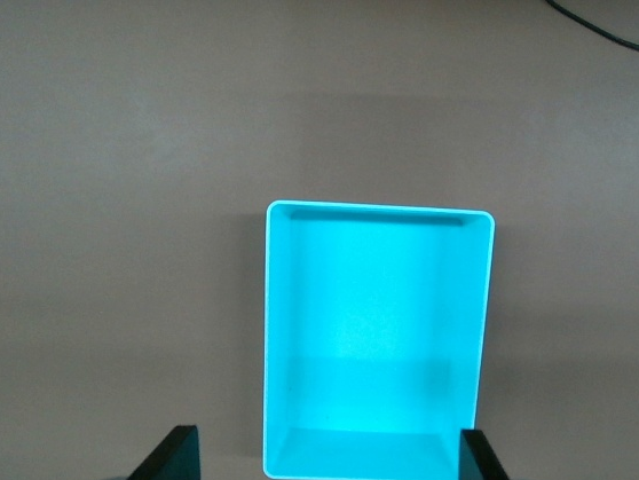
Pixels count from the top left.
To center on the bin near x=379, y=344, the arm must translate right.
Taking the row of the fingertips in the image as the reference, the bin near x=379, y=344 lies above it.
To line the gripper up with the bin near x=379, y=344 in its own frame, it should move 4 centimeters right and 7 centimeters down.
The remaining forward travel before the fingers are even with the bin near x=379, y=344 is 38 centimeters.
